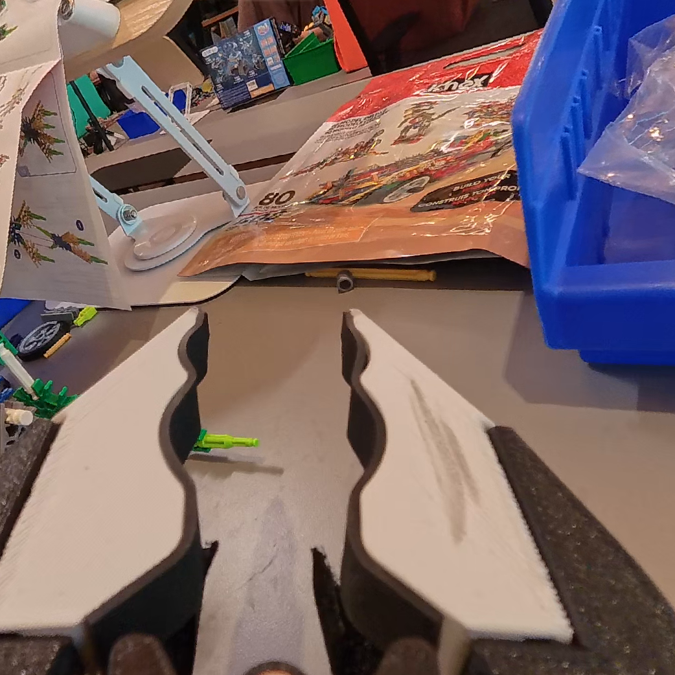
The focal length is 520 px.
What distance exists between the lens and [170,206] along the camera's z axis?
0.528 meters

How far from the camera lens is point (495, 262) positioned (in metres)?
0.284

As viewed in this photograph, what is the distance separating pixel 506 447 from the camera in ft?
0.301

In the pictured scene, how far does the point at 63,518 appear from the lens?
0.228ft

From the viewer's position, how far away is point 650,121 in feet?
0.696

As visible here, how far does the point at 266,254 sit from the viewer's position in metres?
0.336

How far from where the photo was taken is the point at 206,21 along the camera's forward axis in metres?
4.563

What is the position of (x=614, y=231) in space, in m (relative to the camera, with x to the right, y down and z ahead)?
(0.124, -0.047, 0.261)

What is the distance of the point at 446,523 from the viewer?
76 mm

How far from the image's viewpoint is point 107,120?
2.865 meters
